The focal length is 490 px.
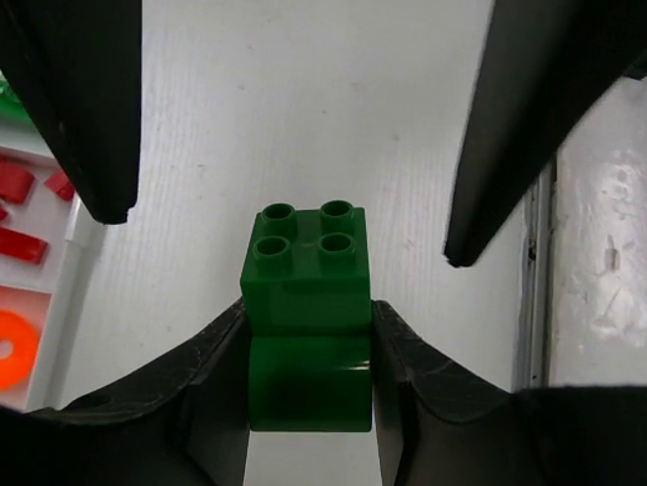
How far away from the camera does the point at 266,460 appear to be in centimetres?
33.0

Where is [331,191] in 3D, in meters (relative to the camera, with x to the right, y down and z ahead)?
(0.006, -0.038, 0.369)

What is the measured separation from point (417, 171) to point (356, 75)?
9.0cm

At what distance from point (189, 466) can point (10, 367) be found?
271mm

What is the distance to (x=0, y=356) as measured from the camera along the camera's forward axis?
0.966 ft

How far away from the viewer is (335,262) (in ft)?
0.389

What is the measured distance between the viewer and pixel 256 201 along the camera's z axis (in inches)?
14.00

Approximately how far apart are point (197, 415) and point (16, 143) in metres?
0.308

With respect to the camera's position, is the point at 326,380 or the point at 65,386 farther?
the point at 65,386

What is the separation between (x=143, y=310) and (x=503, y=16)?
0.298 meters

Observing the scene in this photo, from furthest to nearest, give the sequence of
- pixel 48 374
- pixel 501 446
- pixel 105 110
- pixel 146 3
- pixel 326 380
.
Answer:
pixel 146 3 → pixel 48 374 → pixel 326 380 → pixel 105 110 → pixel 501 446

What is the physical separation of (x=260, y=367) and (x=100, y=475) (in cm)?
7.5

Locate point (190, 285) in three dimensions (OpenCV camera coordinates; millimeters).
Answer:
(-91, 29, 336)

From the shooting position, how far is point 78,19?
3.23 inches

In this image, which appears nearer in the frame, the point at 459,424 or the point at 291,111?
the point at 459,424

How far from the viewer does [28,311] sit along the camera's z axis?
30.1 cm

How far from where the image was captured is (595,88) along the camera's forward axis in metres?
0.067

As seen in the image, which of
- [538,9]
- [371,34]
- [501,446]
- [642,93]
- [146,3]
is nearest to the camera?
[501,446]

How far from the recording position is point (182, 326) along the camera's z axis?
0.331m

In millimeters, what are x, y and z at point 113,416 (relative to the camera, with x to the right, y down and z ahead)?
(-28, 23, 63)

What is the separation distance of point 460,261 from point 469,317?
297 mm

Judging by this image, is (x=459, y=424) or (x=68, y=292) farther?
(x=68, y=292)

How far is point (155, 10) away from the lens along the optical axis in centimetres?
36.0
